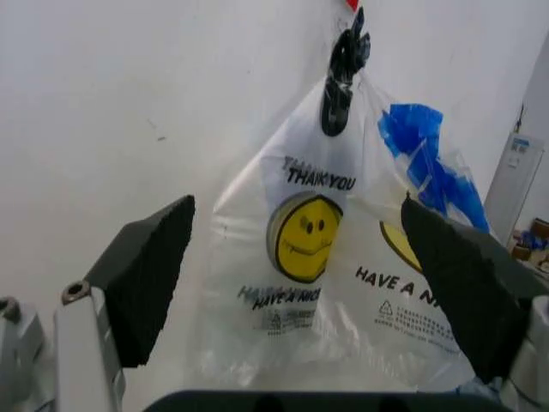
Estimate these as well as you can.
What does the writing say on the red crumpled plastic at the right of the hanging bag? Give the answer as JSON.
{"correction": "The crumpled plastic at the right of the hanging bag is blue, not red, and no writing can be made out on it."}
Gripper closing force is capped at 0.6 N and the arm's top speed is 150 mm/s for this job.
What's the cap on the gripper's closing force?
The gripper's closing force is capped at 0.6 N.
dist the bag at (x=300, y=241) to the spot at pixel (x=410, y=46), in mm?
334 mm
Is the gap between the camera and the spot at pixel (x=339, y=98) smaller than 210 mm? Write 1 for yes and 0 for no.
0
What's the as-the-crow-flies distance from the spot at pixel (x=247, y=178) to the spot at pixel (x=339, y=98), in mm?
180 mm
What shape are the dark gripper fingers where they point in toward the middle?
They are wedge-shaped, narrowing toward their tips.
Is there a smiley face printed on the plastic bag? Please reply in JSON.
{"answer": "yes"}
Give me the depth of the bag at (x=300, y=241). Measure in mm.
457 mm
